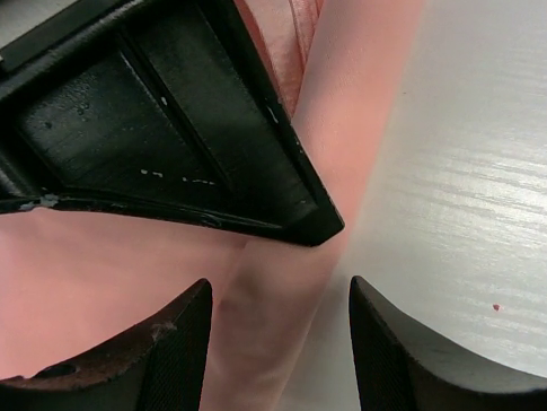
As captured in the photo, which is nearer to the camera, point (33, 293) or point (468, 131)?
point (468, 131)

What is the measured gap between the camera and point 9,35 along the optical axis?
8.5cm

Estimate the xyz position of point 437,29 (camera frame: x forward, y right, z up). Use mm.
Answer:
(156, 57, 61)

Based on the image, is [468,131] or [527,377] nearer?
[527,377]

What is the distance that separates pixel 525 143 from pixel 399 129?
0.041 metres

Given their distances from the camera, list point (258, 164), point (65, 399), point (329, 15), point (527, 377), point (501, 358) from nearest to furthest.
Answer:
point (65, 399), point (527, 377), point (258, 164), point (501, 358), point (329, 15)

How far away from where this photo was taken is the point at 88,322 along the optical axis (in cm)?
18.5

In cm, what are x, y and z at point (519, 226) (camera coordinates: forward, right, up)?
(14.2, 8.0, -0.7)

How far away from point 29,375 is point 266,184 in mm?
152

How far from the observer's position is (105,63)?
0.096 m

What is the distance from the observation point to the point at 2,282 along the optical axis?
200 mm

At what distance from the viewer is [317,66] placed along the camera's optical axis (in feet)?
0.543

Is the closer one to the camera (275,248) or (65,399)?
(65,399)

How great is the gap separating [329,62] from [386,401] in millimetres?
119

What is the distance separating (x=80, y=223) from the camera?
7.51 inches

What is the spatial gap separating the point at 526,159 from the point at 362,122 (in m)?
0.055

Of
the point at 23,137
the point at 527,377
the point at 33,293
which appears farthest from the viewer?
the point at 33,293

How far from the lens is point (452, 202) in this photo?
5.85 inches

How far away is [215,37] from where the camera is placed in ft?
0.332

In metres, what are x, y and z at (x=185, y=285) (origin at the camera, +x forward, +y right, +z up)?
(0.174, -0.035, -0.032)

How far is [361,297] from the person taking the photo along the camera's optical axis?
0.125 m

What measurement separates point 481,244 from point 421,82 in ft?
0.194

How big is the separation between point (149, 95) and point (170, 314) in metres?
0.054
